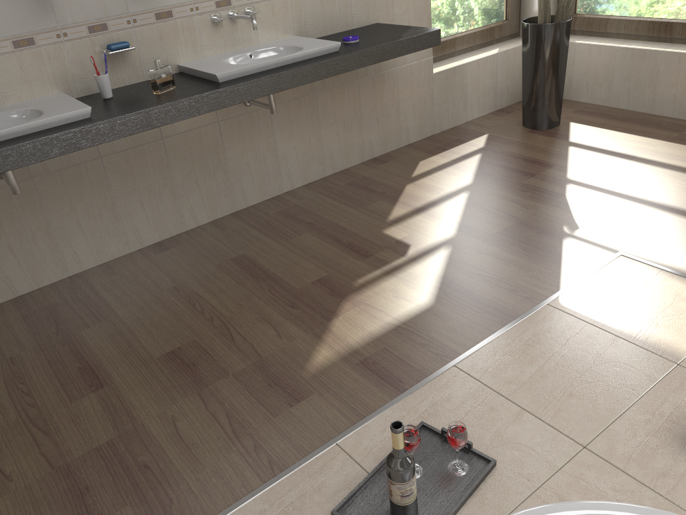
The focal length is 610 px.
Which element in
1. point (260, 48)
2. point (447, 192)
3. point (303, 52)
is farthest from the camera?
point (447, 192)

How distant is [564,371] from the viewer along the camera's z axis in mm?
1981

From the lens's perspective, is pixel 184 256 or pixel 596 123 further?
pixel 596 123

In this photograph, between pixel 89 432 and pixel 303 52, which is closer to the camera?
pixel 89 432

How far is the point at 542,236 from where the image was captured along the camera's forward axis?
2754mm

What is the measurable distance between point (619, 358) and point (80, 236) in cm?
234

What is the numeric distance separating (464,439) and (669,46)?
334 cm

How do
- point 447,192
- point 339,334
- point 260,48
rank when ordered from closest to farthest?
point 339,334 → point 260,48 → point 447,192

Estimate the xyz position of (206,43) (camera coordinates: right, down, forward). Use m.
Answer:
(-0.65, -1.02, 2.93)

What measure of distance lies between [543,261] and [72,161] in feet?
6.88

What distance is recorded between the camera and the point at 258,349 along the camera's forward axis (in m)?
2.25

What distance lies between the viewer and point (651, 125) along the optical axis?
3.79 m

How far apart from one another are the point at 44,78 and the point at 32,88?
0.06 metres

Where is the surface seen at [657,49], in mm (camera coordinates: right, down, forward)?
(1944, -1283, 3795)

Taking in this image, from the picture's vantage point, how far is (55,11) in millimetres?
2500

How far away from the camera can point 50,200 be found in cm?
273

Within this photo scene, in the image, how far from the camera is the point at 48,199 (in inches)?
107

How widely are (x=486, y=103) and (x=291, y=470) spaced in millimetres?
3263

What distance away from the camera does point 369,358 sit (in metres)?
2.14

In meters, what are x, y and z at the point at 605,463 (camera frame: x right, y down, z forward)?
(0.71, 0.55, 1.66)

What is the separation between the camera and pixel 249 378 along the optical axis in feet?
6.96

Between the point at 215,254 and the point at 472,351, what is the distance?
1386mm
